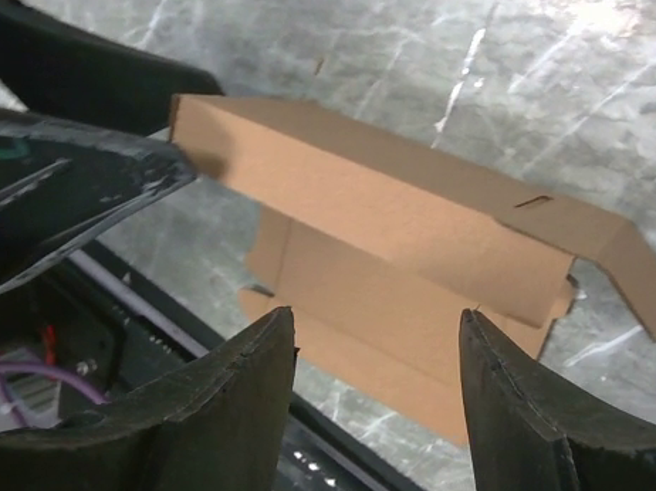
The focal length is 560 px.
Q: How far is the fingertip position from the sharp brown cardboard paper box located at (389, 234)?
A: Close to 3.1 centimeters.
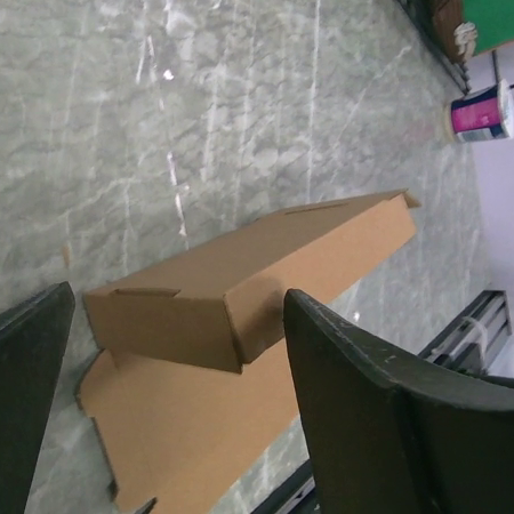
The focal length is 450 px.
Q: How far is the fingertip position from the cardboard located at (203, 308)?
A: Close to 1.3 centimeters.
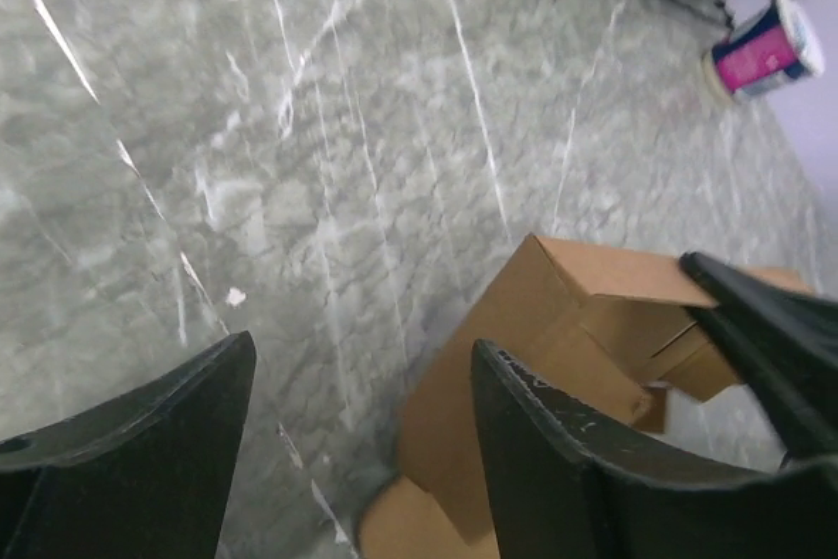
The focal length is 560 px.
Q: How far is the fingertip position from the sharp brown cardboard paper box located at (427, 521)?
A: Close to 7.6 centimeters.
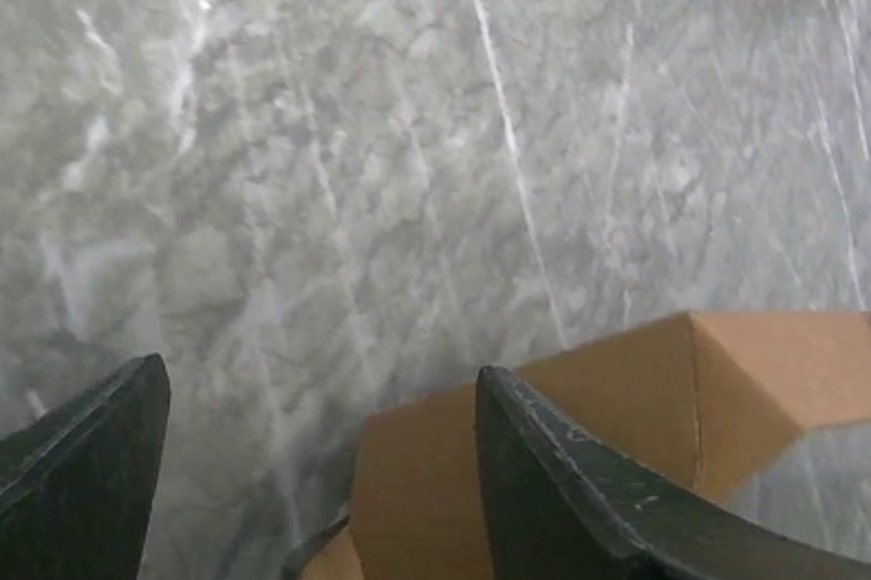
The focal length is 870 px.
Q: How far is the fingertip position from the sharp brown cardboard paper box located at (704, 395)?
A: Close to 6.2 centimeters.
